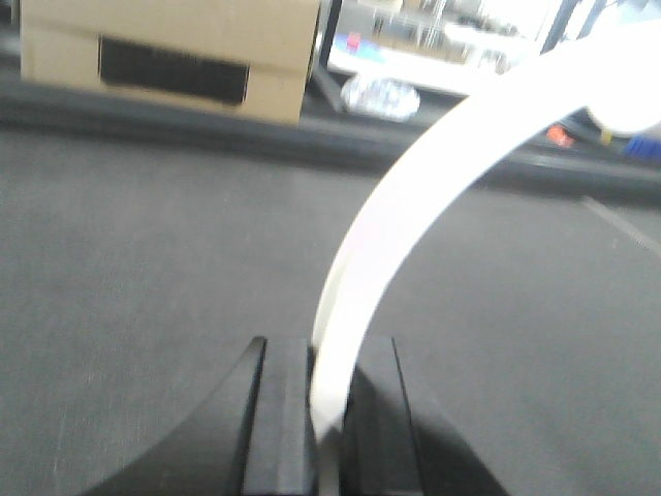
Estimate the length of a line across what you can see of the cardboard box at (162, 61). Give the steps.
Actual span ~ 46.8 cm
Endpoints: (22, 61), (309, 61)
Span in the image = 309 - 22 = 287 px
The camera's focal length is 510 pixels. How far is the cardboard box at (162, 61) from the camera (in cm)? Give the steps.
Depth = focal length * actual span / span in the image = 510 * 46.8 / 287 = 83.2 cm
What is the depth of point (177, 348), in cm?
51.4
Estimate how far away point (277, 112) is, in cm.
96.8
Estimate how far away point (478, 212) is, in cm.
101.6
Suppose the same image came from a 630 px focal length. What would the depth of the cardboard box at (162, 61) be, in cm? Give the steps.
Depth = focal length * actual span / span in the image = 630 * 46.8 / 287 = 102.7 cm
